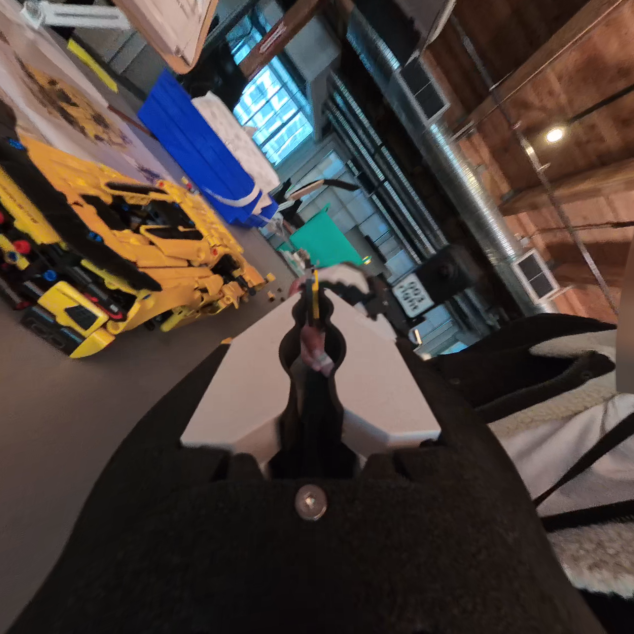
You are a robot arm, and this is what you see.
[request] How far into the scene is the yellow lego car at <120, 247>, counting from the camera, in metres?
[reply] 0.134m.
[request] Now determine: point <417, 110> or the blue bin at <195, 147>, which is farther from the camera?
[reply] Point <417, 110>.
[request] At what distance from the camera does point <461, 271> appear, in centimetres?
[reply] 24.4cm.
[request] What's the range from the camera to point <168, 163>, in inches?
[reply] 19.6in.
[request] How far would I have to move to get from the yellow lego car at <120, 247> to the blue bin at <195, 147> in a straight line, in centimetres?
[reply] 51.9cm.
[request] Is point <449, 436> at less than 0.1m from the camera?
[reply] Yep.
